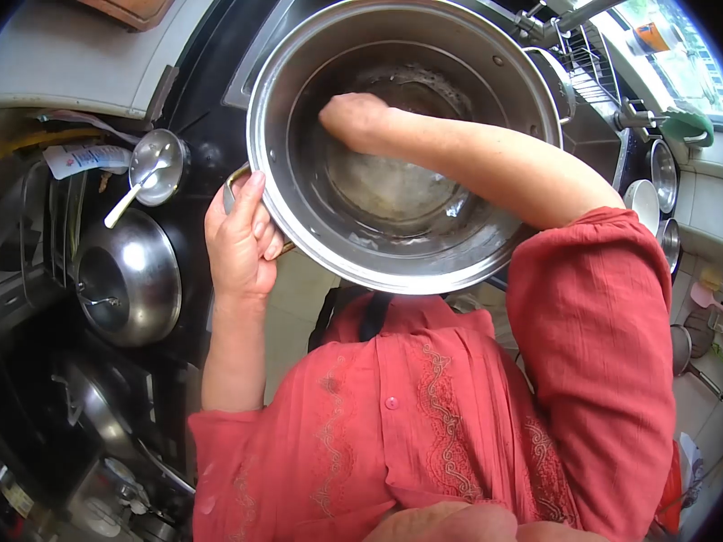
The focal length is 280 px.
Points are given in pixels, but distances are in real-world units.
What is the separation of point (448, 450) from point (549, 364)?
98 mm

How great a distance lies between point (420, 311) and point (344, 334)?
119mm

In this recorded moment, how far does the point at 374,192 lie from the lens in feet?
1.288

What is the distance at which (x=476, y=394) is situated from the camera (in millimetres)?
190

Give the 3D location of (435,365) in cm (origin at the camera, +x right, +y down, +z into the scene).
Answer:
(6.8, 8.4, 23.5)

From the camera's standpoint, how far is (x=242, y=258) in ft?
0.706

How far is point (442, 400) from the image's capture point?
7.95 inches

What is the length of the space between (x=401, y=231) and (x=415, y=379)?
222 mm

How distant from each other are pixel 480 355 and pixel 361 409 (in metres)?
0.119

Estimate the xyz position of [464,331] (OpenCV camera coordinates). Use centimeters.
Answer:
(10.4, 6.0, 26.0)

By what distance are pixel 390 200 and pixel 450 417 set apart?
0.301 m

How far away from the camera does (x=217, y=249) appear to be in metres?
0.213

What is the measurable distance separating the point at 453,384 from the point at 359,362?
106mm

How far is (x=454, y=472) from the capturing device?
0.501ft

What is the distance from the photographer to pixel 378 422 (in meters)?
0.217

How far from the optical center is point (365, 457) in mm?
186

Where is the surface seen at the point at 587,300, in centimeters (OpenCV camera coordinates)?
(14.3, 1.6, 13.2)

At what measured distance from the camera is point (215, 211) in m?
0.229
